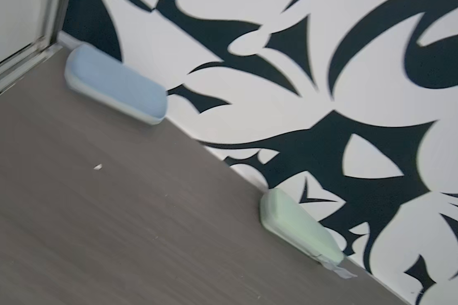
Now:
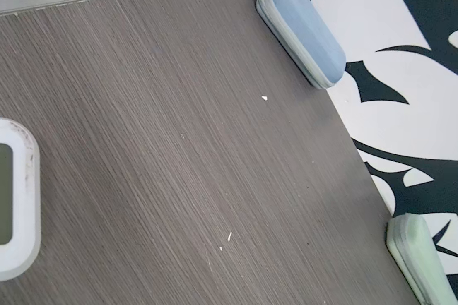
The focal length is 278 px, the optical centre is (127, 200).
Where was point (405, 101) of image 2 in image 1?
[228, 103]
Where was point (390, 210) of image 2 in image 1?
[261, 187]
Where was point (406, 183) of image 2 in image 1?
[263, 161]
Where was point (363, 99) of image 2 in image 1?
[199, 110]
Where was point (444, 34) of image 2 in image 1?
[224, 48]
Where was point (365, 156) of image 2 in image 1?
[223, 153]
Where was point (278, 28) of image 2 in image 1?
[94, 96]
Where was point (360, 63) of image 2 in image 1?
[182, 86]
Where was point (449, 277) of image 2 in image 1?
[323, 223]
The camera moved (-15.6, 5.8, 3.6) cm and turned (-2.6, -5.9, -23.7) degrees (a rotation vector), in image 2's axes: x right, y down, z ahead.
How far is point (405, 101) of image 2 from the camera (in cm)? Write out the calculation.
Match in image 1: (228, 103)
Lens distortion: small, but non-square pixels can throw off triangulation
Depth ≈ 44.6 cm
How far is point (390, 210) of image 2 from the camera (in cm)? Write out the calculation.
Match in image 1: (261, 187)
Lens distortion: small
Without the rotation = (261, 187) rotated by (2.6, 5.9, 23.7) degrees = (293, 238)
Shift in x = 293 - 390 = -97 px
Pixels from centre = 293 - 127 = 166 px
Depth = (focal length × move right - pixels from centre × move ahead) / shift = (278 × (-15.6) - 166 × 3.6) / (-97) = (-4336.8 - 597.6) / (-97) = -4934.4 / (-97) = 50.9 cm
